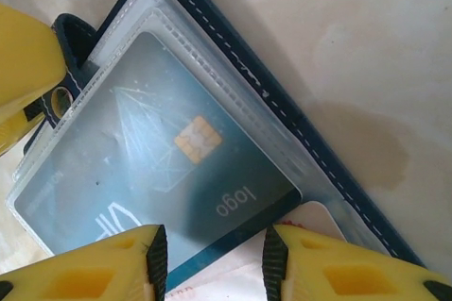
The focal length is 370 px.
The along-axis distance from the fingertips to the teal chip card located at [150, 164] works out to 0.012 metres.
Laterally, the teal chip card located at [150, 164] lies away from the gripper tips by 0.018 metres left.
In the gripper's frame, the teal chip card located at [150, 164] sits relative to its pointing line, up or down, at 0.015 metres up.
